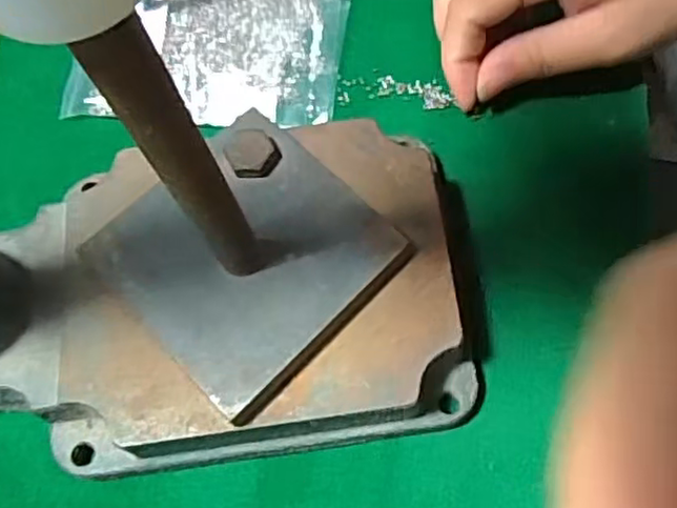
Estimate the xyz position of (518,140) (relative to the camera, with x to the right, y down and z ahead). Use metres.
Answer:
(0.075, -0.047, 0.283)

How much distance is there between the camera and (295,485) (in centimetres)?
24.3

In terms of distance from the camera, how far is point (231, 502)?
243 millimetres

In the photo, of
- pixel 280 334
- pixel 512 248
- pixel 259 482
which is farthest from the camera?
pixel 512 248

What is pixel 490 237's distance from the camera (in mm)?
272

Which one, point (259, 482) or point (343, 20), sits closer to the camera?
point (259, 482)

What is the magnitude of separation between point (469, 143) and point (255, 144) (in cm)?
9.4

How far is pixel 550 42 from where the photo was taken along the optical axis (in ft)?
0.863

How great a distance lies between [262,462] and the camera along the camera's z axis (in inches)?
9.66

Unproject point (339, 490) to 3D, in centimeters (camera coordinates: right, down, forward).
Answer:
(0.1, 8.1, 24.0)

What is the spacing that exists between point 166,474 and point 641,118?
22.8 cm

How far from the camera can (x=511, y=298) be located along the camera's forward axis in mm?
260

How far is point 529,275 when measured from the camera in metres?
0.264

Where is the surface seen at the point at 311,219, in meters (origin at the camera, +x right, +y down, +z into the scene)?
(-0.009, -0.012, 0.234)

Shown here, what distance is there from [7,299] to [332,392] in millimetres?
113

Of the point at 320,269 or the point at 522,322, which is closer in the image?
the point at 320,269

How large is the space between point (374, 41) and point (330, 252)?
12.5 centimetres

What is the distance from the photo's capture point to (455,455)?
0.240m

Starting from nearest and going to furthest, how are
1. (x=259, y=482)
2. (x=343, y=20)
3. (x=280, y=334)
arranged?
(x=280, y=334), (x=259, y=482), (x=343, y=20)

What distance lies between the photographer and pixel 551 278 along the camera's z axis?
262mm

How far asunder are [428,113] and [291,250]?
10.1cm

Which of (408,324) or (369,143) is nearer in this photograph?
(408,324)

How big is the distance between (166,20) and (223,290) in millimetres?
152
